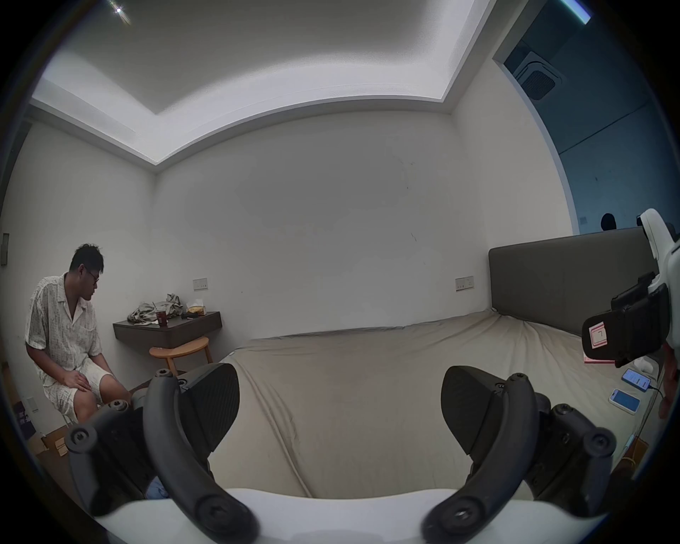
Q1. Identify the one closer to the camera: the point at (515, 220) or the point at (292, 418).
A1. the point at (292, 418)

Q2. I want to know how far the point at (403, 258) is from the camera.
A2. ~4.7ft

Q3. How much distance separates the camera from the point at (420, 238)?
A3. ~4.7ft

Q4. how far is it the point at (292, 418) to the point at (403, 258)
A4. ~4.1ft

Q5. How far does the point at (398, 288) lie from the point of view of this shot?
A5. ~4.7ft

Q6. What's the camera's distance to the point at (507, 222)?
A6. ~3.7ft

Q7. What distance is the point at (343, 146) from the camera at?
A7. ~4.7ft

